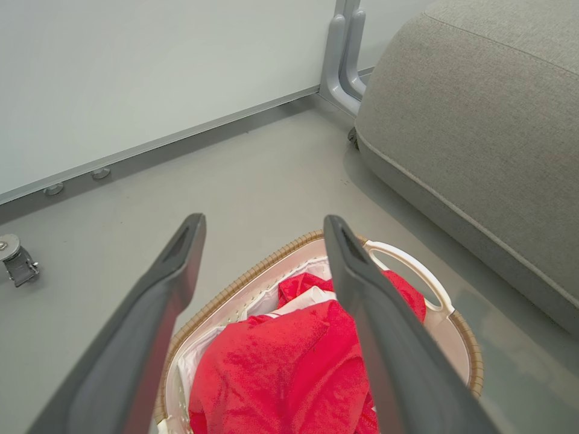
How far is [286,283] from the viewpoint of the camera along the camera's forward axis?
14.77 inches

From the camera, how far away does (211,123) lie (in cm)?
62.5

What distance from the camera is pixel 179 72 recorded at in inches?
19.76

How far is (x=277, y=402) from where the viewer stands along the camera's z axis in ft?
0.895

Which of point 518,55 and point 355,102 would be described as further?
point 355,102

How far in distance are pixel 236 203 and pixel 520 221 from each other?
44.1 cm

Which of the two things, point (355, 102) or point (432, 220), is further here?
point (355, 102)

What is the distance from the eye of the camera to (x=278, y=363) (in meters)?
0.275

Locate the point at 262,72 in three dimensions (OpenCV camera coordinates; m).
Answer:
(-0.056, -0.309, 0.618)

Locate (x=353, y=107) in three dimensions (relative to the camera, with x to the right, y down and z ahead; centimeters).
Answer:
(15.4, -26.3, 71.8)

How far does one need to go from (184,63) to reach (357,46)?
0.449 metres

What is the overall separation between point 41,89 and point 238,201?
0.368 metres

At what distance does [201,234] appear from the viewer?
9.8 cm

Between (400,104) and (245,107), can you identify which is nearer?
(400,104)

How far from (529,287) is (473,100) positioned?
0.282m

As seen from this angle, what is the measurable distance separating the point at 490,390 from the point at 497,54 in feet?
1.449

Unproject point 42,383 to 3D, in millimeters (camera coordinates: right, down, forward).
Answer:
(-334, 228, 360)

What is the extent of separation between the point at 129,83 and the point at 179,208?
0.777 ft

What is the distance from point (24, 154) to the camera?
0.425 metres

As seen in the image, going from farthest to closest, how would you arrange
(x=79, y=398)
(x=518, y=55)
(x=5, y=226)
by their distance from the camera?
1. (x=5, y=226)
2. (x=518, y=55)
3. (x=79, y=398)

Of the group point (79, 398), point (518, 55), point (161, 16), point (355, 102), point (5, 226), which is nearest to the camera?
point (79, 398)

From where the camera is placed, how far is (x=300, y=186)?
62.7 centimetres

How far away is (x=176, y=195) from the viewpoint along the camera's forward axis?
0.580 meters
